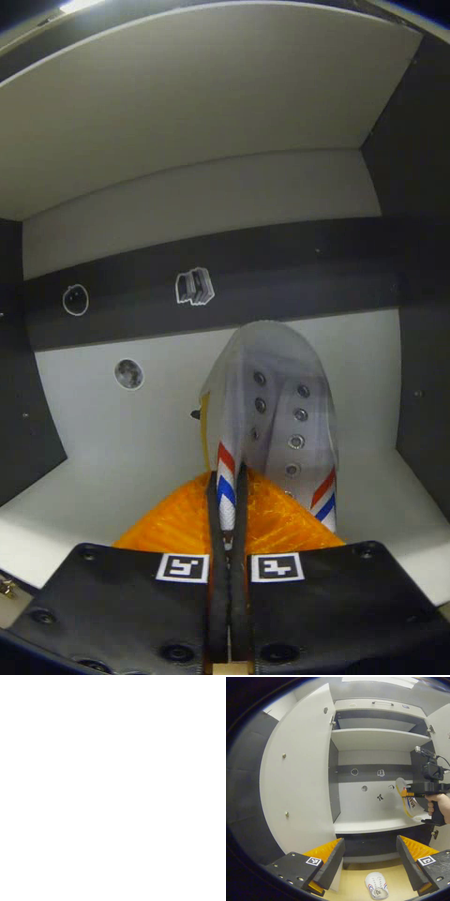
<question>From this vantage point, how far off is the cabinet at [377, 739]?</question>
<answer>approximately 41.7 cm</answer>
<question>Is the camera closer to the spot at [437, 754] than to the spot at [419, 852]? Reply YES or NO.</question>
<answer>NO</answer>
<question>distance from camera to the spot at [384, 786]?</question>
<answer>approximately 55.3 cm</answer>
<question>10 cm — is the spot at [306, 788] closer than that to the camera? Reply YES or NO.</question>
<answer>NO</answer>
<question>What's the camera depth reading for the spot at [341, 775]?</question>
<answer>approximately 59.2 cm</answer>
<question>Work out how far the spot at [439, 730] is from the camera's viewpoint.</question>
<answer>approximately 18.2 cm</answer>
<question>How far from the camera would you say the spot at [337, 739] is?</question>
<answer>approximately 45.2 cm</answer>
